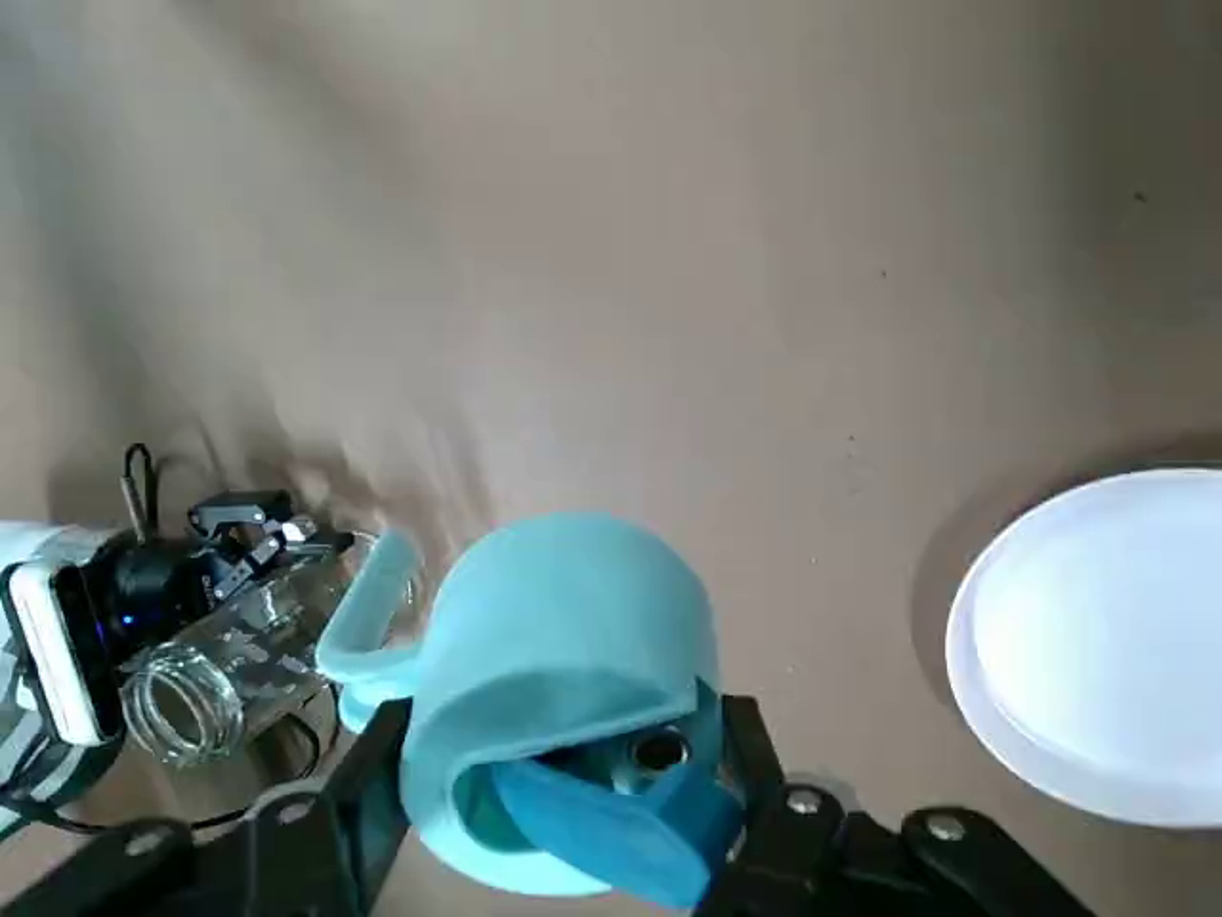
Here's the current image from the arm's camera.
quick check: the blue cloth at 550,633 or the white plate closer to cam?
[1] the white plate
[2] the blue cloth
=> 2
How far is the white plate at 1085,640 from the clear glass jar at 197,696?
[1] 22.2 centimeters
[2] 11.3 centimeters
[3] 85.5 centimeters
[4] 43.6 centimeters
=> 4
